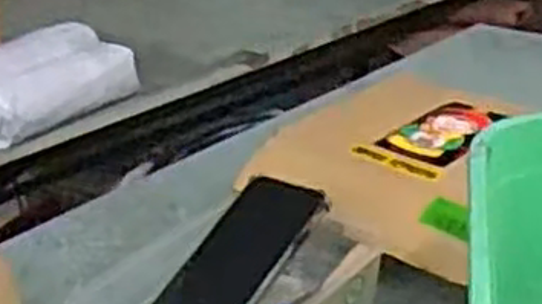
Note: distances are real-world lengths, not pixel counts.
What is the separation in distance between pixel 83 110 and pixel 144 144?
0.677 ft

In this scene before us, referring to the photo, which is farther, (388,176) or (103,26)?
(103,26)

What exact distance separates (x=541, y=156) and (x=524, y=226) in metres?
0.054

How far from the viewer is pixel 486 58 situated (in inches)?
55.35

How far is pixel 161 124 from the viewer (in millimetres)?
1797

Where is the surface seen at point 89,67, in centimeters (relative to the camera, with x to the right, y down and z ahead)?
(-29.8, -13.8, 164.0)

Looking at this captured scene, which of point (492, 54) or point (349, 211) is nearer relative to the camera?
point (349, 211)

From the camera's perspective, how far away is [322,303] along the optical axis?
0.746 m

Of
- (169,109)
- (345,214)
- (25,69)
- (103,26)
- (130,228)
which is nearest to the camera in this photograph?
(345,214)

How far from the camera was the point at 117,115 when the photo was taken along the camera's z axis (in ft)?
5.560

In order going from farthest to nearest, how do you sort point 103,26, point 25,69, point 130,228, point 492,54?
point 103,26, point 25,69, point 492,54, point 130,228

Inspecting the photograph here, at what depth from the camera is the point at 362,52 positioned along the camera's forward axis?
203.3 cm

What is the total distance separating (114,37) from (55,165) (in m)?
0.329

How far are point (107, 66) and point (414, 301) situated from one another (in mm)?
945

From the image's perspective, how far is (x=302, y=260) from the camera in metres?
0.868

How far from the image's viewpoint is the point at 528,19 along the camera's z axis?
2.367 m

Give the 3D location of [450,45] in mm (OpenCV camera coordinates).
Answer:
(258, -155, 1475)

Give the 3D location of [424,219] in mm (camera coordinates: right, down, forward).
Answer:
(126, 55, 847)

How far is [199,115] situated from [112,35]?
26.0 cm

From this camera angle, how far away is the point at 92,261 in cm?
94.9

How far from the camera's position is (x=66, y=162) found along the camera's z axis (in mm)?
1747

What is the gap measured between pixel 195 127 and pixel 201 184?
0.795 metres

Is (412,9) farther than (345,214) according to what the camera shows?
Yes
